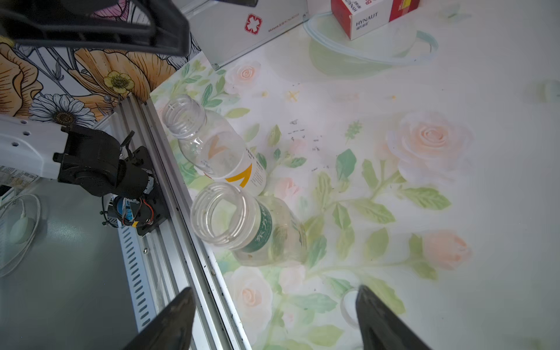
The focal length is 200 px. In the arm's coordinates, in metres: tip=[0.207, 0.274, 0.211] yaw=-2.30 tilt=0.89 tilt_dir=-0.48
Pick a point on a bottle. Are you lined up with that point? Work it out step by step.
Bottle: at (213, 146)
Where the gripper would land, going straight down: (318, 277)
Gap right in the image ≈ -0.092 m
Gap up in the image ≈ 0.128 m
Image right, in the arm's axes = (cos(yaw), sin(yaw)) = (cos(-2.30), sin(-2.30)) = (-0.666, -0.746)
Image up, in the arm's axes = (-sin(yaw), cos(yaw)) = (0.746, -0.666)
Move = gap right × image right + gap up × image up = -0.092 × (-0.666, -0.746) + 0.128 × (0.746, -0.666) = (0.157, -0.017) m
New position = tip + move = (0.207, 0.274) + (0.157, -0.017) = (0.364, 0.257) m
Distance to move = √(0.157² + (-0.017)²) = 0.158 m
Lined up (within 0.02 m)? 0.158 ≥ 0.02, so no
